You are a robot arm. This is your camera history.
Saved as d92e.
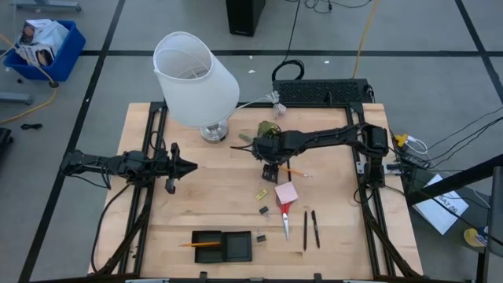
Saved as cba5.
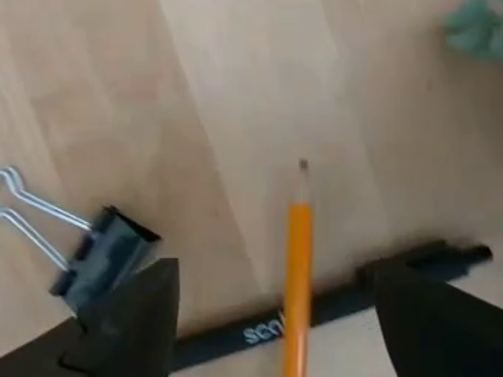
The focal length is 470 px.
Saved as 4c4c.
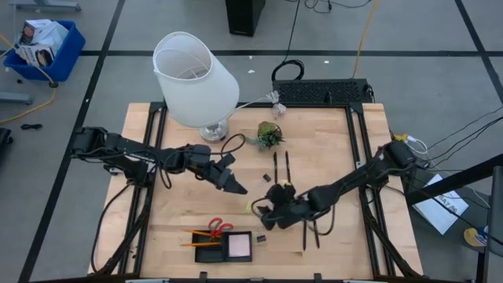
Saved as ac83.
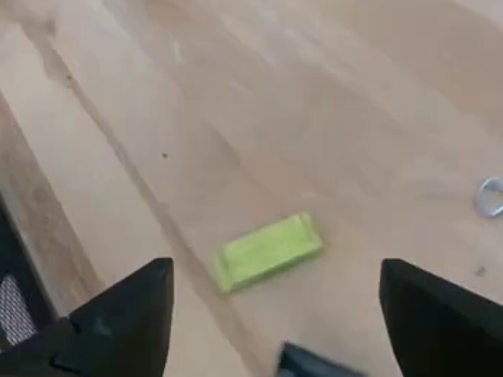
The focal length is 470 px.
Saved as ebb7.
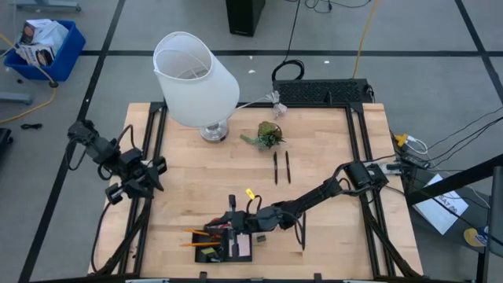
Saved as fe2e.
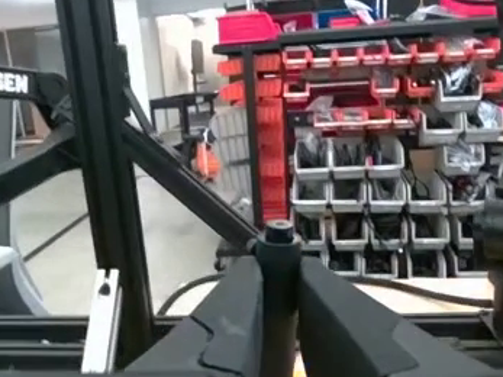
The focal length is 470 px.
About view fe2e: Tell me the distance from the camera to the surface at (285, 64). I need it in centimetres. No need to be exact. Looks like 205 cm.
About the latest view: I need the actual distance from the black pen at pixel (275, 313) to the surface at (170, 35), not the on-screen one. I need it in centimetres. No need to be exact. The distance is about 473 cm.
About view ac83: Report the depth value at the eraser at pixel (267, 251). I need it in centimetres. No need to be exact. Depth: 21 cm.
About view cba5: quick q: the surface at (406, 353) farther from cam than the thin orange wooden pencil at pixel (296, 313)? no
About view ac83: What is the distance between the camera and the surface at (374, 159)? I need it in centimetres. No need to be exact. Close to 22 cm.
